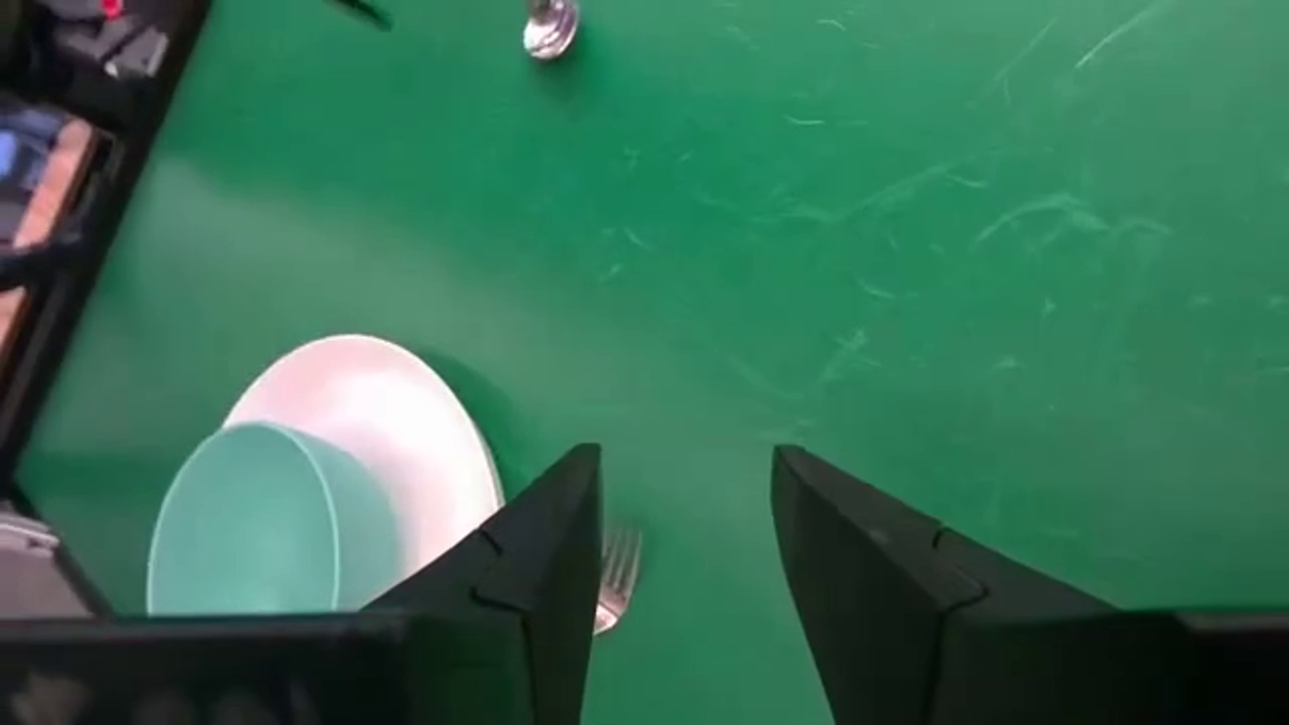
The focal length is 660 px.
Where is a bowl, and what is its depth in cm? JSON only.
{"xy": [274, 540], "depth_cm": 36.8}
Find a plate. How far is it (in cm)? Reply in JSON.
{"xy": [351, 391], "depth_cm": 39.6}
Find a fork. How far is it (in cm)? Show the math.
Position in the image: (619, 560)
Opposite edges: (613, 627), (624, 527)
Size in pixels = √((624 − 613)² + (627 − 527)²) = 101 px
Real size ≈ 4.8 cm
Depth = focal length × real size ÷ size in pixels = 660 × 4.8 ÷ 101 = 31.4 cm
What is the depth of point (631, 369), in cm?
33.5
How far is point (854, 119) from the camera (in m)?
0.31
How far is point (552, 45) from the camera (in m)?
0.38
